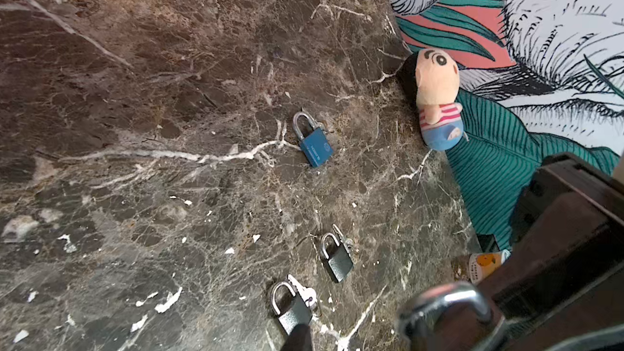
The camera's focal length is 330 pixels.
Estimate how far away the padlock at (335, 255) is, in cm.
35.8
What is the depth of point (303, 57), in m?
0.43
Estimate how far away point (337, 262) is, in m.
0.37
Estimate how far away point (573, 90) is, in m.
0.59
